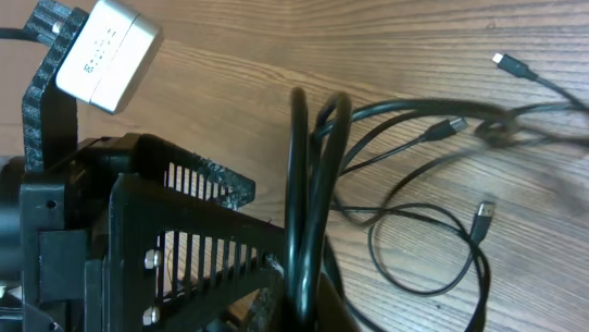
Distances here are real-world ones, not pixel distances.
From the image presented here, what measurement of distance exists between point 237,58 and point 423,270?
14.90 inches

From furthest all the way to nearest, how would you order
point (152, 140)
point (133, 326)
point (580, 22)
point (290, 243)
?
point (580, 22) → point (152, 140) → point (133, 326) → point (290, 243)

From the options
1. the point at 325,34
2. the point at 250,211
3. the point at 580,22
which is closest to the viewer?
the point at 580,22

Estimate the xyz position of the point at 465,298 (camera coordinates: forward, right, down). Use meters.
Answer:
(0.344, 0.170, 0.132)

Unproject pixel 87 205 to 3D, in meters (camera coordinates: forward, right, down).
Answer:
(0.148, -0.085, 0.016)

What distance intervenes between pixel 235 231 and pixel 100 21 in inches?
3.86

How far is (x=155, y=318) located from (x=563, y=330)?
1.127 feet

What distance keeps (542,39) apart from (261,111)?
1.087 ft

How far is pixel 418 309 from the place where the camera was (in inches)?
14.63

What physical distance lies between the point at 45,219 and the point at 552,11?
0.389 m

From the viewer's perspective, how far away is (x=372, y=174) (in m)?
0.400

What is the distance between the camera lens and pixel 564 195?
29.5 cm

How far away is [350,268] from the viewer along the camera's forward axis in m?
0.418

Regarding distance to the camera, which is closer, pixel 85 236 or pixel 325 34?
pixel 85 236

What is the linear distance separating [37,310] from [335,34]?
391 mm

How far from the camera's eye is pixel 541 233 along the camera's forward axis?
30.6 cm

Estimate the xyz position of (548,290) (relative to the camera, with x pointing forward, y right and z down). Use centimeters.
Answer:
(30.4, 22.5, 11.0)

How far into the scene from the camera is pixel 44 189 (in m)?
0.123

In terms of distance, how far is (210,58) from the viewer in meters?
0.554

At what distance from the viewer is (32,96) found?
13.8 centimetres

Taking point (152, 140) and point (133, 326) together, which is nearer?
point (133, 326)

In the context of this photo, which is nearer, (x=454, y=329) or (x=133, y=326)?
(x=133, y=326)

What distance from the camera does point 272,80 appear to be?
48.3cm
